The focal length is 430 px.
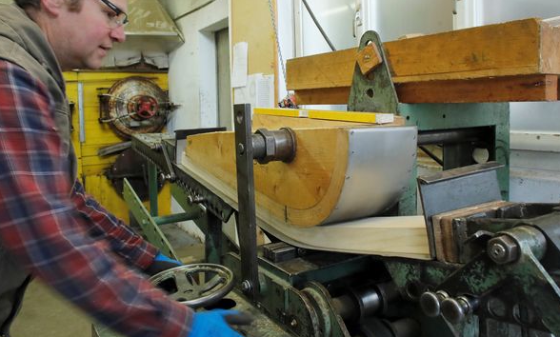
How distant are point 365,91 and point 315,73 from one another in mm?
237

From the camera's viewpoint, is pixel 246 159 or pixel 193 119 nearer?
pixel 246 159

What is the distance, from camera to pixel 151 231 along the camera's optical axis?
187 centimetres

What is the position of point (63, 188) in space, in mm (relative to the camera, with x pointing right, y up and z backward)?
(-318, -29, -614)

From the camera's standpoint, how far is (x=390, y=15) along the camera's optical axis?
6.61 feet

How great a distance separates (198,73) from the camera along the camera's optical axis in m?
3.83

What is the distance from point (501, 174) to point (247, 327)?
0.85 meters

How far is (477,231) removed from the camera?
0.69m

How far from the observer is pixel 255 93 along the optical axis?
275 centimetres

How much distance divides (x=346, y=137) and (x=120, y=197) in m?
3.87

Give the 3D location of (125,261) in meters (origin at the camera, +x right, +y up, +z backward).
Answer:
(-0.43, -0.26, -1.18)

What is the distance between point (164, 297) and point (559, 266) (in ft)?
1.91

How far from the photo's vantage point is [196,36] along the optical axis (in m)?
3.83

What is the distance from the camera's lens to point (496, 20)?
1589mm

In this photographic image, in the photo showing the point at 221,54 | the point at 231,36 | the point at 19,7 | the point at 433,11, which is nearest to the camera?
the point at 19,7

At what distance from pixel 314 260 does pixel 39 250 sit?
1.96 feet

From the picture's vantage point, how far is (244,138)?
0.86 metres

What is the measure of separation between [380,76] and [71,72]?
144 inches

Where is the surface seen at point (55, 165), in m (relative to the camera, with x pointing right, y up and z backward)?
(-0.32, 0.00, -0.60)

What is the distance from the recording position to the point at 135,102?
4.12 m

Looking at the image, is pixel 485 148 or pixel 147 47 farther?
pixel 147 47

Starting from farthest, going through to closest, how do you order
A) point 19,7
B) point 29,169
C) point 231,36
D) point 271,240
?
point 231,36 > point 271,240 > point 19,7 > point 29,169
